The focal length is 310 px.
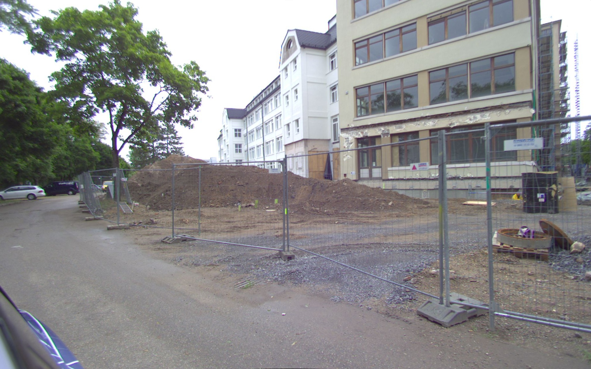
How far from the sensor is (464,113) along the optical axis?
20.8 metres

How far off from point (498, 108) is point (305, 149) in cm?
2184

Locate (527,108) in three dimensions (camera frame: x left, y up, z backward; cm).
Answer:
(-1435, 446, -1864)

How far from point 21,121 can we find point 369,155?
28340 millimetres

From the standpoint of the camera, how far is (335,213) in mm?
12675

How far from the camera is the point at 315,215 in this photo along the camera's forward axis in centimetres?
1267

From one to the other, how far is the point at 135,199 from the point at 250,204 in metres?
9.61

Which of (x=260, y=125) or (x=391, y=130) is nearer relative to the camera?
(x=391, y=130)

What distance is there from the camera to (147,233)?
963 cm

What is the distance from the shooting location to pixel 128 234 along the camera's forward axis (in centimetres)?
959

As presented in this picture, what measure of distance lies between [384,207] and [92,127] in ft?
60.4

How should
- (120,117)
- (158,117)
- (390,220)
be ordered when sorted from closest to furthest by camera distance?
(390,220) → (158,117) → (120,117)

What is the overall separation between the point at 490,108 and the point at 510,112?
3.84 ft

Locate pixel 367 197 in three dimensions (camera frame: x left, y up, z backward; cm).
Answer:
(-364, -65, -1449)

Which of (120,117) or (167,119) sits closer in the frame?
(167,119)

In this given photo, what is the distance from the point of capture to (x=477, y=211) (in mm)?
12806

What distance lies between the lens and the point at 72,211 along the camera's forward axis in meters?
17.2

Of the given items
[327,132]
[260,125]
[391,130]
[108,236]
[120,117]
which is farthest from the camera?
[260,125]

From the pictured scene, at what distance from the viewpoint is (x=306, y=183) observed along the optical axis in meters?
17.6

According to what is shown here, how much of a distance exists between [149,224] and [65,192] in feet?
137

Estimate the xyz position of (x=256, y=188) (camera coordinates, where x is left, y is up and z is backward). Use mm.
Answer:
(1977, -302, -17841)

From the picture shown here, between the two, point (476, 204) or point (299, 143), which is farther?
point (299, 143)

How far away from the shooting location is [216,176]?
727 inches
